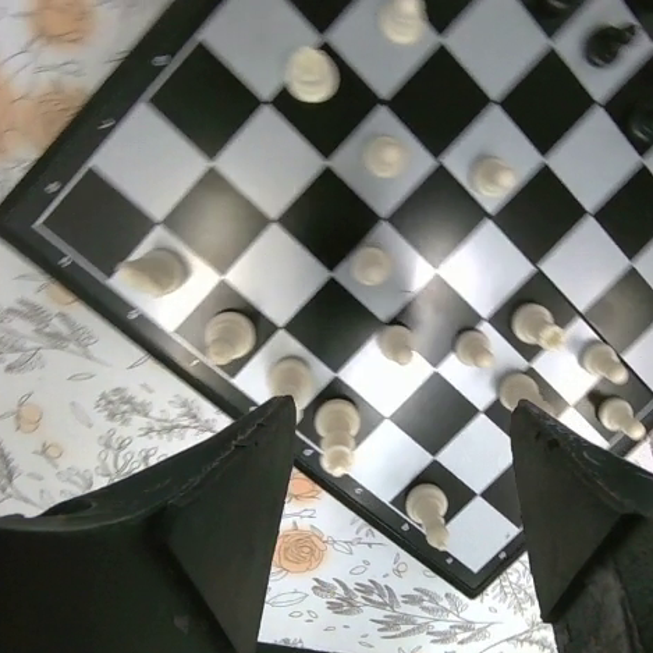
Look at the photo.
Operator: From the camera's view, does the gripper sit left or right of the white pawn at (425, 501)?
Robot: left
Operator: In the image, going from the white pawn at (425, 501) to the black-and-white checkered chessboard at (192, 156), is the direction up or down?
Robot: up
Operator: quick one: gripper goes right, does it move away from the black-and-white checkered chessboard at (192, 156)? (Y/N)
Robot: Y.
